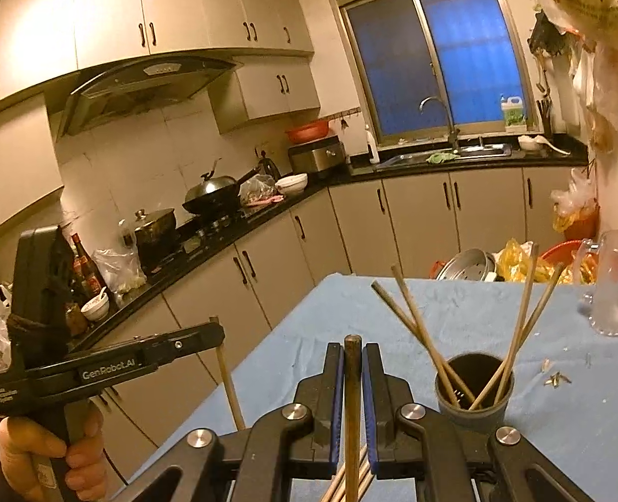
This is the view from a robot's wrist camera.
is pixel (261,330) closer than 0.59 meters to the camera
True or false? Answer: False.
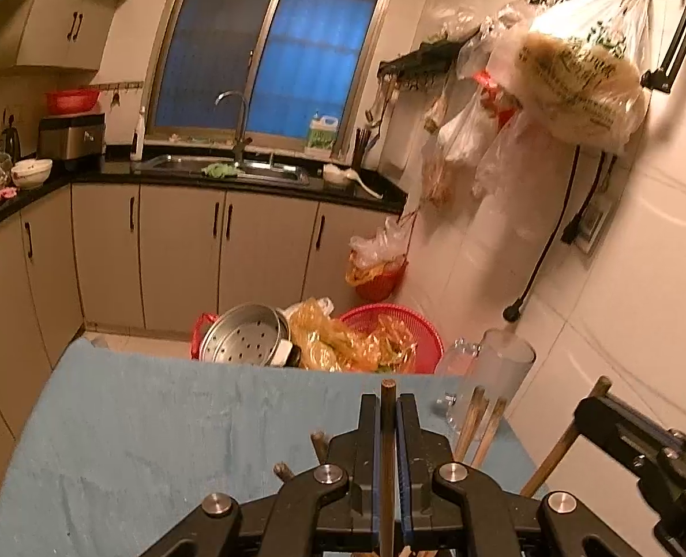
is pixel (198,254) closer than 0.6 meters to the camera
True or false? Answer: False.
